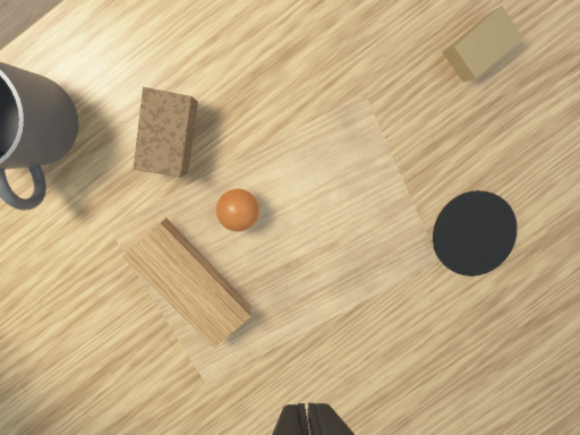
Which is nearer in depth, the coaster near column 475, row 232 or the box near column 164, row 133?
box
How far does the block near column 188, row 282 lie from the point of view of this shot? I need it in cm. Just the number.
40.4
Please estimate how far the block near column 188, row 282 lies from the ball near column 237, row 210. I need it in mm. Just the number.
90
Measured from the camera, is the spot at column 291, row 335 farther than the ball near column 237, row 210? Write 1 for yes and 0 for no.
1
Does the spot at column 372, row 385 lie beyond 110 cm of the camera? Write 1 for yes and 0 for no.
0
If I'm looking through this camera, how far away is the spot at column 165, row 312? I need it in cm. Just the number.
43.9
